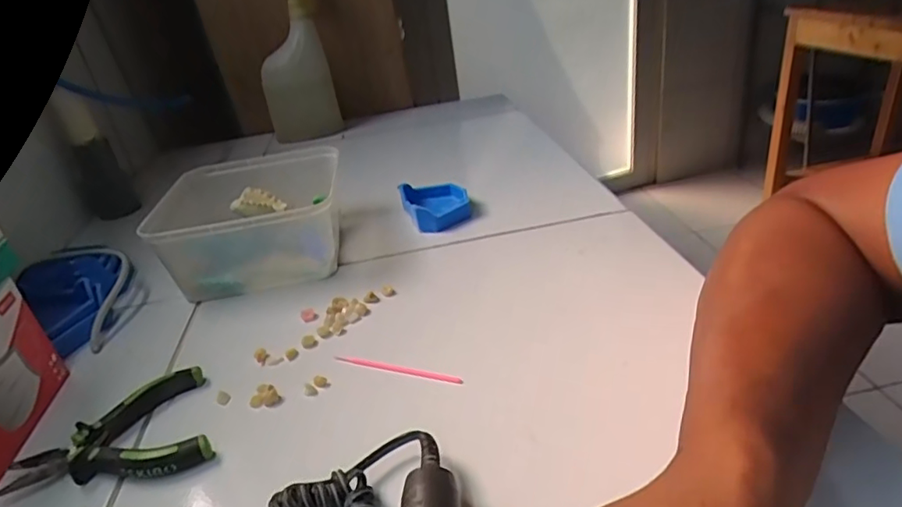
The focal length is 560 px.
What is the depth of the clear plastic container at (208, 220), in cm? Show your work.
Opposite edges: (136, 234), (335, 199)
True size ≈ 19.1 cm
Size in pixels = √((335 - 136)² + (234 - 199)²) = 202 px
Depth = focal length · true size / size in pixels = 560 · 19.1 / 202 = 53.0 cm
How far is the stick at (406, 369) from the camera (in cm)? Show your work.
Opposite edges: (334, 357), (463, 382)
True size ≈ 8.7 cm
Size in pixels = √((463 - 334)² + (382 - 357)²) = 131 px
Depth = focal length · true size / size in pixels = 560 · 8.7 / 131 = 37.2 cm
